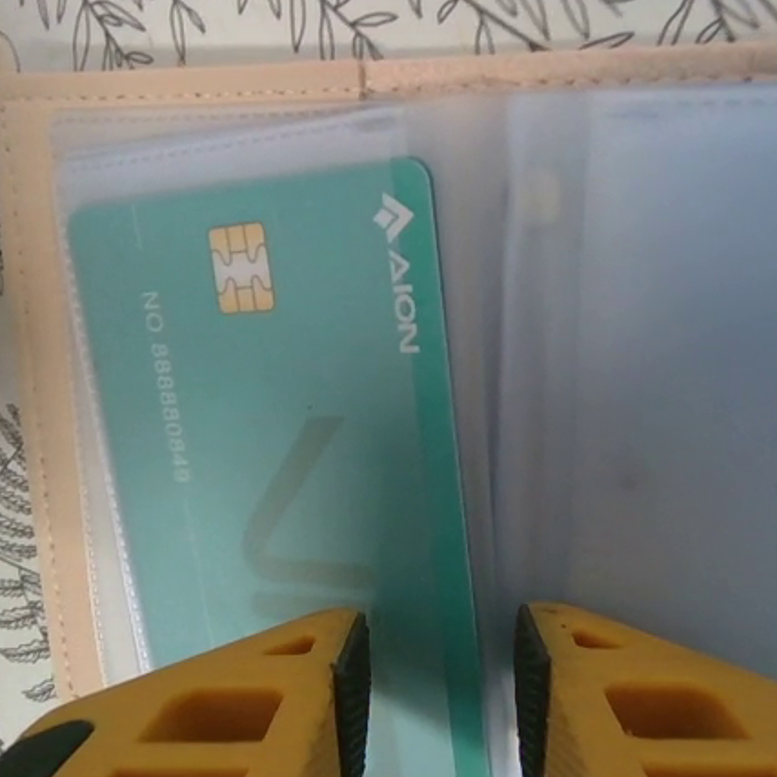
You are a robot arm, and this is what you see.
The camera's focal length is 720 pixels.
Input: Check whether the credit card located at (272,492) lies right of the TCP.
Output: nope
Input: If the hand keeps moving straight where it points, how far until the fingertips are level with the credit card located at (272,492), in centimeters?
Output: 1.4 cm
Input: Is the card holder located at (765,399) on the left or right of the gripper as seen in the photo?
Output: right
